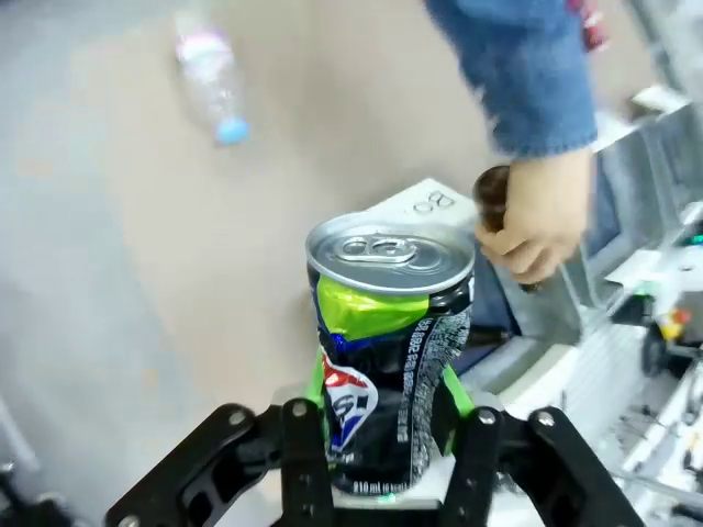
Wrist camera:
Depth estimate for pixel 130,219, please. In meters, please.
0.38

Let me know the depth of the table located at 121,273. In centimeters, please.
38

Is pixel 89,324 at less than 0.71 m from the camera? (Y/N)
Y.

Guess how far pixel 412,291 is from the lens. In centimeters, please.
10

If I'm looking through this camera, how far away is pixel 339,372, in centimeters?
11

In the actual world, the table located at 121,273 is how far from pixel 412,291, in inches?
15

